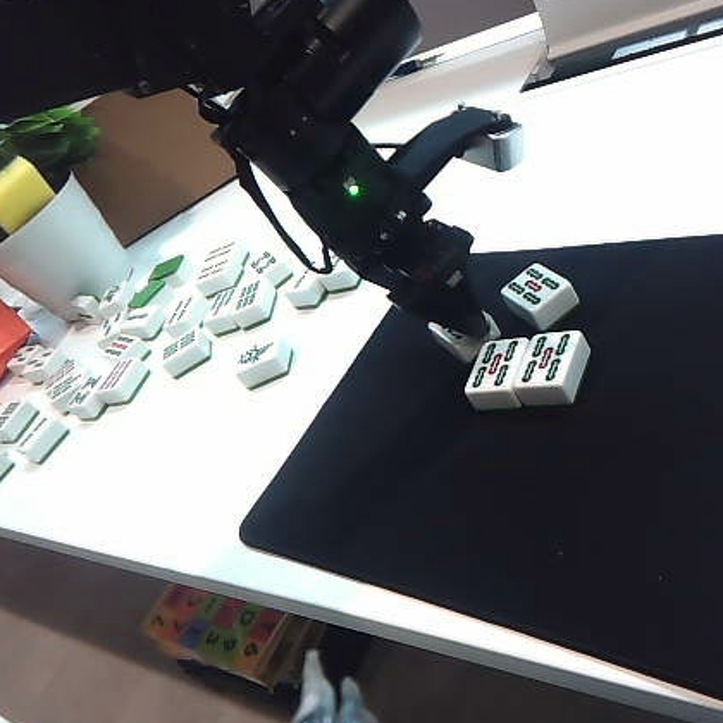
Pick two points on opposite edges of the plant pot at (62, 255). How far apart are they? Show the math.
Actual size ≈ 13.1 cm
Edges: (22, 289), (104, 221)
Size in the image = sqrt((104 - 22)^2 + (289 - 221)^2) = 107 px
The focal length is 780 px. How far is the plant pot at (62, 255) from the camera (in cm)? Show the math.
Depth = focal length * actual size / size in the image = 780 * 13.1 / 107 = 95.5 cm
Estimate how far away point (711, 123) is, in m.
0.595
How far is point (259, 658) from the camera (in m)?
1.292
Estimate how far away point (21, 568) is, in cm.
213.2
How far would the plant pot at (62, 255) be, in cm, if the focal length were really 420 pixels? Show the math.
Depth = focal length * actual size / size in the image = 420 * 13.1 / 107 = 51.4 cm
